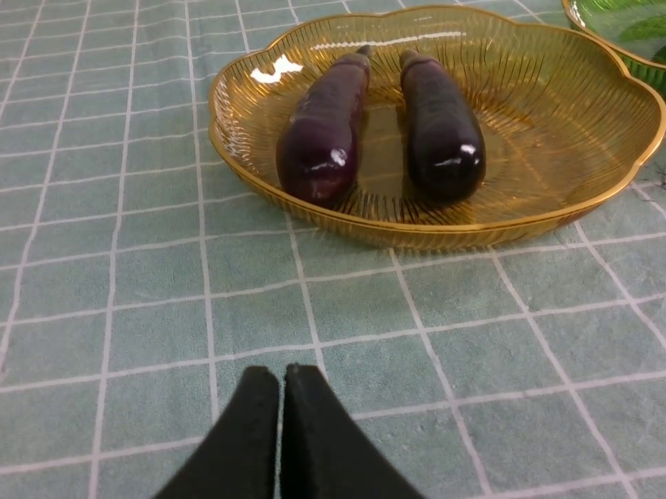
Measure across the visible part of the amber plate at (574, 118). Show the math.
True size ~ 23.5 cm
Opposite edges: (209, 127), (665, 127)
Size in pixels = 665 - 209 = 456 px
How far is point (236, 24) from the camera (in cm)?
55.6
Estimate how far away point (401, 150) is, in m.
0.388
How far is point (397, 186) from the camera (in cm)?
36.0
